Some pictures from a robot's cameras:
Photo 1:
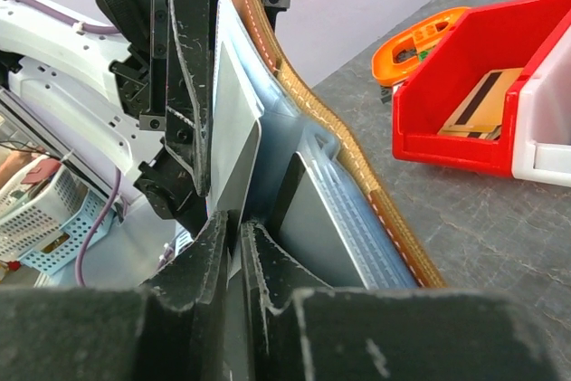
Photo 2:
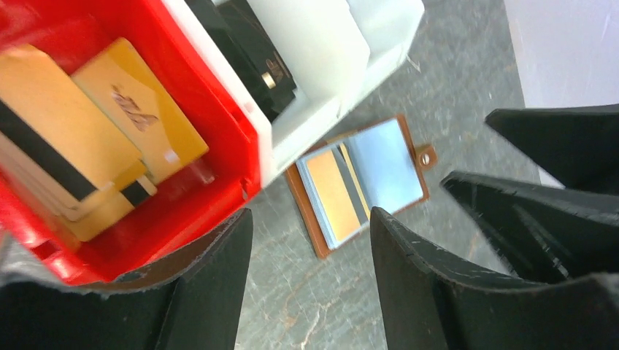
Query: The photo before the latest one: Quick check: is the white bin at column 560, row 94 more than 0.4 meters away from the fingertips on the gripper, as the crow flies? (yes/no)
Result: no
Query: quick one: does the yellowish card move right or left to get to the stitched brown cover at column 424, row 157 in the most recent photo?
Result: right
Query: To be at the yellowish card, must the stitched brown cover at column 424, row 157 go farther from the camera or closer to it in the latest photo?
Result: closer
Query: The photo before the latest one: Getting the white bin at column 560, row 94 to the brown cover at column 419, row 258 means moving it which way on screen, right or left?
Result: left
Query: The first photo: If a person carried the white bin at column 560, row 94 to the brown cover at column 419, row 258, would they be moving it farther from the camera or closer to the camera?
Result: closer
